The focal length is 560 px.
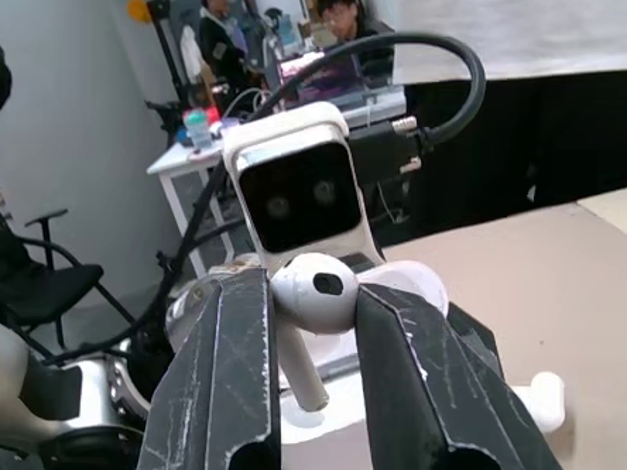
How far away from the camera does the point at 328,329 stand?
99mm

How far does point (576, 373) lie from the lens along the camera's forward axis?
1.375 ft

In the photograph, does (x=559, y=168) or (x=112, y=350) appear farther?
(x=559, y=168)

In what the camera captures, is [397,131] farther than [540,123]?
No

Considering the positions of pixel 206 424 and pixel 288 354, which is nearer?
pixel 206 424

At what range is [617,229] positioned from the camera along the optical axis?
63.0cm

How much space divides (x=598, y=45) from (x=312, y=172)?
0.77 meters

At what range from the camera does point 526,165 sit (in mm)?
973

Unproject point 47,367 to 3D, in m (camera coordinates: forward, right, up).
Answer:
(0.328, -0.164, -0.082)

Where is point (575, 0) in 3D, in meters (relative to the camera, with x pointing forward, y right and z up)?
(0.807, 0.361, 0.323)

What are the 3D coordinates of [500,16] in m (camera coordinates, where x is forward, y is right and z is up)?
(0.850, 0.273, 0.320)

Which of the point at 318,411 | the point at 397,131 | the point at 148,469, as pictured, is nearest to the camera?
the point at 148,469

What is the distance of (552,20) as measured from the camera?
824 mm

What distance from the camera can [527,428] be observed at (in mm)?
65

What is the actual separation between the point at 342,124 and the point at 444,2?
77.3 cm

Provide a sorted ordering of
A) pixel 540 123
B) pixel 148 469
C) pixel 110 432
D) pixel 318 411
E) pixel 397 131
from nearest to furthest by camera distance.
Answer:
pixel 148 469 < pixel 318 411 < pixel 397 131 < pixel 110 432 < pixel 540 123

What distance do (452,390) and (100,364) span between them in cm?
31.5

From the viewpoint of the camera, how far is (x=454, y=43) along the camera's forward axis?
9.04 inches

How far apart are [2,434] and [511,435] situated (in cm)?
31.2

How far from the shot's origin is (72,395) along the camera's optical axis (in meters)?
0.32

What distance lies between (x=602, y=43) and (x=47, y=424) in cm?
84.0

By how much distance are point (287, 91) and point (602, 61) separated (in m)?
0.70

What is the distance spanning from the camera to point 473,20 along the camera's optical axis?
2.845 feet
